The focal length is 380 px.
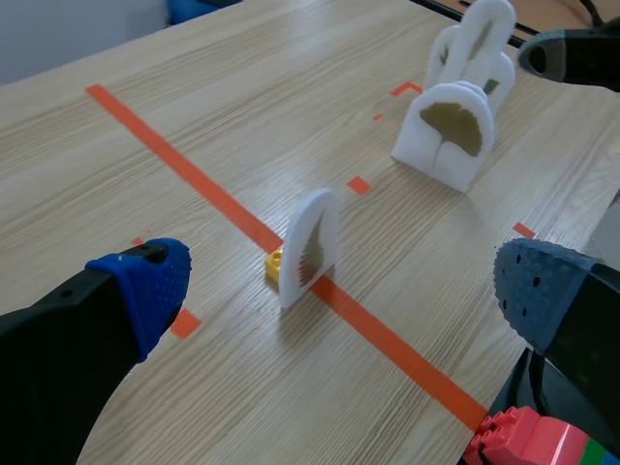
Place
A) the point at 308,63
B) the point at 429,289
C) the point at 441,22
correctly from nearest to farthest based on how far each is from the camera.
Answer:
1. the point at 429,289
2. the point at 308,63
3. the point at 441,22

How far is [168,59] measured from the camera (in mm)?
503

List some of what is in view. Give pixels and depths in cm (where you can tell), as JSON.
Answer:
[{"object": "yellow brick", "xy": [274, 263]}, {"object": "red brick", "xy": [513, 436], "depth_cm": 22.5}, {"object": "card", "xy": [312, 248], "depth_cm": 28.4}]

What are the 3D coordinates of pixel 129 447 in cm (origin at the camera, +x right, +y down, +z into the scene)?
(-11.9, 13.4, 24.3)

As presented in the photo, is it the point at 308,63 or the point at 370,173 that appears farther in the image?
the point at 308,63

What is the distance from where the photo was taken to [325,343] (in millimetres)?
294

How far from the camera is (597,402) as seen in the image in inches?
3.07

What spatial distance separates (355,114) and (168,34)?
0.999 feet

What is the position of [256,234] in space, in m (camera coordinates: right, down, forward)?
(-0.052, -0.005, 0.348)

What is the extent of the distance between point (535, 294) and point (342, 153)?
0.348 meters

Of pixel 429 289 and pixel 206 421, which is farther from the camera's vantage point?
pixel 429 289

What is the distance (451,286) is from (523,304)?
247 mm

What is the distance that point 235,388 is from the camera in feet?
0.884

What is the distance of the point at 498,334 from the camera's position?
0.310m

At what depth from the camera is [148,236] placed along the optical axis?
33.7 centimetres

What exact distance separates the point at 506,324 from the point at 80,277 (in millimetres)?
322

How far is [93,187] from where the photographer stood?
14.36 inches

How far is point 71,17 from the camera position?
1217 mm
